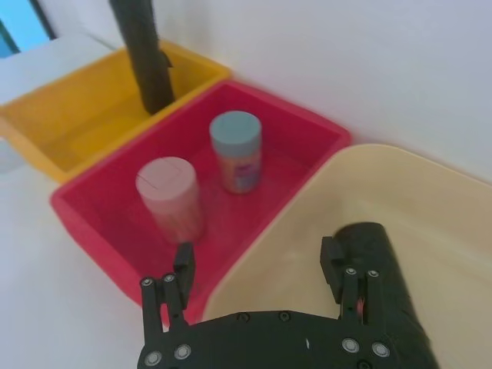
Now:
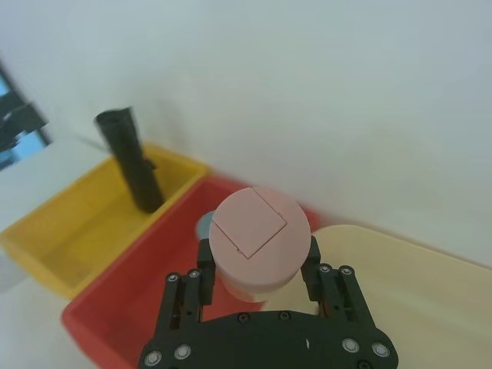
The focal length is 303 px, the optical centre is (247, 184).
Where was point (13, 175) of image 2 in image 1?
[14, 64]
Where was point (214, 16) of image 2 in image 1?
out of view
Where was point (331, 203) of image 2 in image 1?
[369, 120]
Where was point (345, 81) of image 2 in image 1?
out of view
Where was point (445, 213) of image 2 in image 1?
out of view
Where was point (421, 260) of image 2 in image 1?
[466, 193]
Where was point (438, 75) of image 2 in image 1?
out of view
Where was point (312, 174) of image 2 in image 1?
[353, 80]
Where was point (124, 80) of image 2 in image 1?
out of view
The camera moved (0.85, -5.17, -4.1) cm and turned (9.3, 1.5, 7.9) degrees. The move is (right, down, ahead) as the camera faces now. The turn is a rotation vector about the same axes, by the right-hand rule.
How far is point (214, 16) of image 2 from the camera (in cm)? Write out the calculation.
In image 1: out of view, so can't triangulate
Depth ≈ 29.3 cm
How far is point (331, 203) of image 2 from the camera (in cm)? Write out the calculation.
In image 1: (369, 120)
Lens distortion: small
Corrected for the turn = (369, 120) rotated by (-9.3, -1.5, -7.9) degrees = (351, 155)
Disparity in y = 155 − 203 = -48 px
Pixels from centre = 155 − 184 = -29 px
Depth = (focal length × move down − pixels from centre × move ahead) ÷ disparity = (303 × (-5.17) − (-29) × (-4.1)) ÷ (-48) = (-1566.51 − 118.9) ÷ (-48) = -1685.41 ÷ (-48) = 35.1 cm
